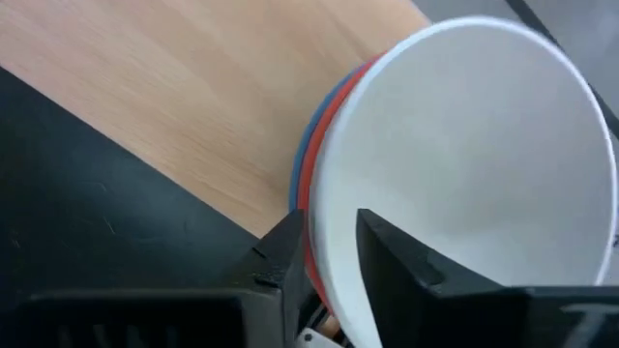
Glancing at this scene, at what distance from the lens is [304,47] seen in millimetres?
212

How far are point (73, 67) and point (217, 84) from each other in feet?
0.259

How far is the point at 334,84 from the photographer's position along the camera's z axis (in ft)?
0.719

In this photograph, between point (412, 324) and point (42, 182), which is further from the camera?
point (42, 182)

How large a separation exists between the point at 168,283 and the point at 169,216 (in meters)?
0.074

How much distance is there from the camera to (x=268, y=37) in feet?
0.674

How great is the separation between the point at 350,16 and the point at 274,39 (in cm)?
5.7

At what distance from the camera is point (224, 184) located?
0.204 meters

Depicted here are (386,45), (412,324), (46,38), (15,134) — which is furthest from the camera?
(15,134)

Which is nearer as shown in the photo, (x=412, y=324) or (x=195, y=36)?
(x=412, y=324)

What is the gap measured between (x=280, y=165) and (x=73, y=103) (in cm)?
12.5

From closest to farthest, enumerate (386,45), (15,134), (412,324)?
1. (412,324)
2. (386,45)
3. (15,134)

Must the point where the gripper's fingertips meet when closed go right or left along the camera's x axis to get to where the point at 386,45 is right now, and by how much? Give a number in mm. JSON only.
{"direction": "right", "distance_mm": 46}

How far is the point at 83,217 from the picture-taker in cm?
31.4

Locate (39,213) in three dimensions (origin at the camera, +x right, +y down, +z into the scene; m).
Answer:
(-0.263, 0.038, 0.304)

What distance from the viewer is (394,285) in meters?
0.075

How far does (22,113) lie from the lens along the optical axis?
0.967ft

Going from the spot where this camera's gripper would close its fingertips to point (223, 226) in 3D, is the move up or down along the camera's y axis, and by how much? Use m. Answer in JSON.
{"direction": "down", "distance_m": 0.039}

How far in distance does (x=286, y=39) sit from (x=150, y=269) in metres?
0.274

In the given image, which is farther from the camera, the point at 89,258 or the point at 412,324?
the point at 89,258

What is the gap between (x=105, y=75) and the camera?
0.182 meters

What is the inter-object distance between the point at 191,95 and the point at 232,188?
6.4cm

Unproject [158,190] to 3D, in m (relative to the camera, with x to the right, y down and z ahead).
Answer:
(-0.157, 0.017, 0.329)

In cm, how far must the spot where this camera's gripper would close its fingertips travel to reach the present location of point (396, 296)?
3.8

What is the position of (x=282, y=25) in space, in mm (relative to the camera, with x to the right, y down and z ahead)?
(-17, -98, 207)

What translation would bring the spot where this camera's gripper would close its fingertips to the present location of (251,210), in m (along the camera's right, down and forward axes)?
(-0.048, 0.005, 0.101)

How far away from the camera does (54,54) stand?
0.175 metres
